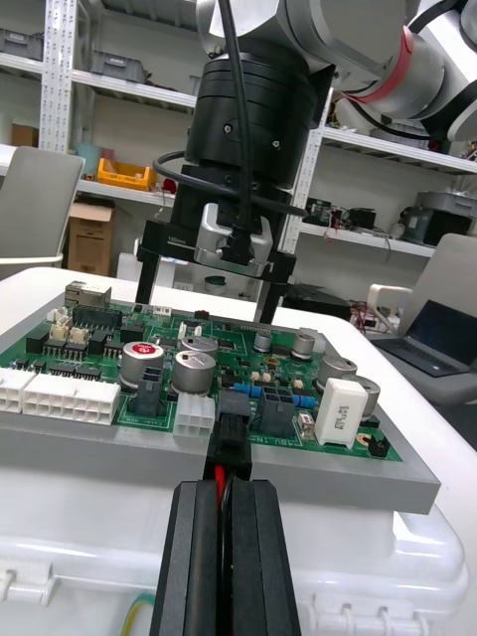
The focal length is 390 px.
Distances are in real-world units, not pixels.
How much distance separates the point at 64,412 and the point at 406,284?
3094 mm

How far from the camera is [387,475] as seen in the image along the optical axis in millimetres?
141

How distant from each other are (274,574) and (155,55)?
9.372 feet

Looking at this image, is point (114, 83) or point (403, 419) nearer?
point (403, 419)

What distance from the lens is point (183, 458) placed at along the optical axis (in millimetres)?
135

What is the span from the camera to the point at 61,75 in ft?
6.600

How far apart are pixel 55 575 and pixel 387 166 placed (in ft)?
10.113

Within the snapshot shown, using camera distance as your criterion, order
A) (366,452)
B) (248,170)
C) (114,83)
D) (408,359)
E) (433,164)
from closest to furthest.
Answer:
(366,452) → (248,170) → (408,359) → (114,83) → (433,164)

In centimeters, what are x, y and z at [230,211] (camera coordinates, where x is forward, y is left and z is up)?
(22.7, 0.3, 6.1)

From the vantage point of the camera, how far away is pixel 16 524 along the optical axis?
0.143m

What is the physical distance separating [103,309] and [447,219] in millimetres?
2792

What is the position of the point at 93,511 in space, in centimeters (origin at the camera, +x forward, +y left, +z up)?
(14.5, 5.3, -7.3)

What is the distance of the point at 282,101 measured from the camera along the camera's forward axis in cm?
25.6

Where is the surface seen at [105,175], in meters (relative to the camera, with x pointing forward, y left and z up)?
(2.250, 0.749, 0.819)

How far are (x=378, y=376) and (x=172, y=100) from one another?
2.027 meters

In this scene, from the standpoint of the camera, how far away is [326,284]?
2859mm

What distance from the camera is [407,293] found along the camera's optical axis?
179.7cm

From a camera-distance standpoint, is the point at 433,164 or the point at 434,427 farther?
the point at 433,164

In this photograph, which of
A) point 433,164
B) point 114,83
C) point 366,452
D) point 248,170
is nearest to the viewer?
point 366,452

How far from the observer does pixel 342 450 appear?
0.151 meters

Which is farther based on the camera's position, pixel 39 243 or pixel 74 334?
pixel 39 243

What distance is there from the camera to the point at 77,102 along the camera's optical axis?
216.7cm

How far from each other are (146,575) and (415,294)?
1829mm
